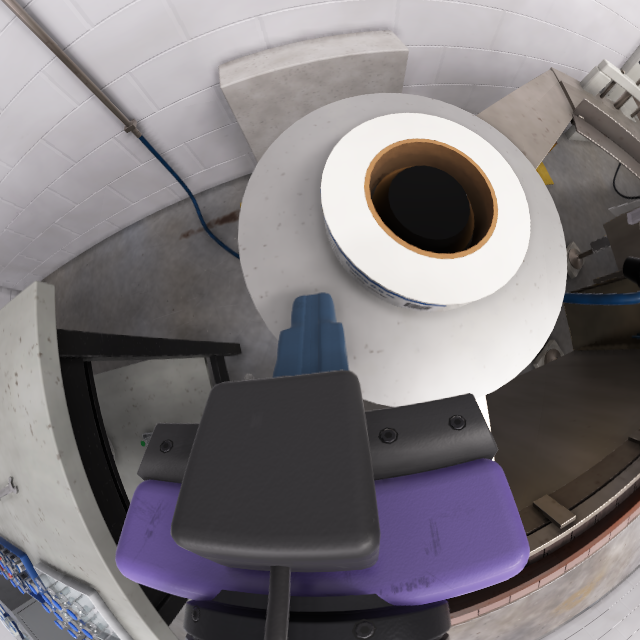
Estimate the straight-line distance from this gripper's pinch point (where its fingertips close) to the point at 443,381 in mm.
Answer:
88

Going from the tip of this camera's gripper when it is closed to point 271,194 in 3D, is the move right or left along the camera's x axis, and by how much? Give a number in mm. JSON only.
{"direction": "left", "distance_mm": 32}

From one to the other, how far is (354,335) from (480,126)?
0.677ft

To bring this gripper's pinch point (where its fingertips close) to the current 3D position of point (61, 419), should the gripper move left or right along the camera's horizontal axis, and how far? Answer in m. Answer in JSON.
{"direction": "left", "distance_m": 0.320}

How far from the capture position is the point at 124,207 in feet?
3.601

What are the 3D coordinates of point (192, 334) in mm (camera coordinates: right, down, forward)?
(-544, 62, 1158)

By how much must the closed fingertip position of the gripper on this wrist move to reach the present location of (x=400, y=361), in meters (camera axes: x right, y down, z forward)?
(0.051, 0.027, 0.011)

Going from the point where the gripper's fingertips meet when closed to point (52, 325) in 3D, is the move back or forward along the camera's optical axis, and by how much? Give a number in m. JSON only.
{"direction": "forward", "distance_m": 0.109}

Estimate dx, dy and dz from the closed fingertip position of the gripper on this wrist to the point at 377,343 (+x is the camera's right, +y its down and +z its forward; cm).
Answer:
(3.7, 1.6, 1.3)

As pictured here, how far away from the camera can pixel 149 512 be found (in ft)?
0.168

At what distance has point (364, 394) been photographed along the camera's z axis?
0.169 metres

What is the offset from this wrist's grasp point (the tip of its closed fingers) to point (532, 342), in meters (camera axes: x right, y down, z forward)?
(0.147, 0.018, 0.003)

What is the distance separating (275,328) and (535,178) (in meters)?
0.237

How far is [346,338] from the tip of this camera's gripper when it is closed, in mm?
27

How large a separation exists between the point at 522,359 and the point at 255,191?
219mm

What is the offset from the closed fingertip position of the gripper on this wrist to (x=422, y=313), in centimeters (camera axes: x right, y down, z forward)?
(6.5, -0.2, 1.3)

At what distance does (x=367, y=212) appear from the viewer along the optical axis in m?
0.147

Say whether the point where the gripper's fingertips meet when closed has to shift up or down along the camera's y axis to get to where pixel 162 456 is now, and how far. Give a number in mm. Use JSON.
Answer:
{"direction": "down", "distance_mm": 40}

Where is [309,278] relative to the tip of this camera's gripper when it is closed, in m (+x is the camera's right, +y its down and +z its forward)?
(-0.004, -0.024, 0.021)

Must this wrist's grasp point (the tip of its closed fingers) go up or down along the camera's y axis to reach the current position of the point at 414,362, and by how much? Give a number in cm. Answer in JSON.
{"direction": "down", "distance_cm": 2.8}
